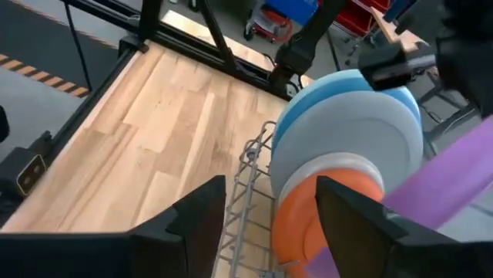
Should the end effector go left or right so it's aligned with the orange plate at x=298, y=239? Right, judging by the image.
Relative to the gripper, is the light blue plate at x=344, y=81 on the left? no
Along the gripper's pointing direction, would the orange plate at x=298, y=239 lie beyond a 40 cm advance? no
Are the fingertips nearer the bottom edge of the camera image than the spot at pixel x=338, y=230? No.
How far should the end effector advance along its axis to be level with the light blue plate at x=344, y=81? Around 29.8 cm forward.
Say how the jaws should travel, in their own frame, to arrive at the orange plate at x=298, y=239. It's 6.0 cm right, 19.6 cm down and 18.2 cm forward in the gripper's frame.
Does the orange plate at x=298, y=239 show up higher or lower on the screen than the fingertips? The orange plate at x=298, y=239 is lower in the frame.
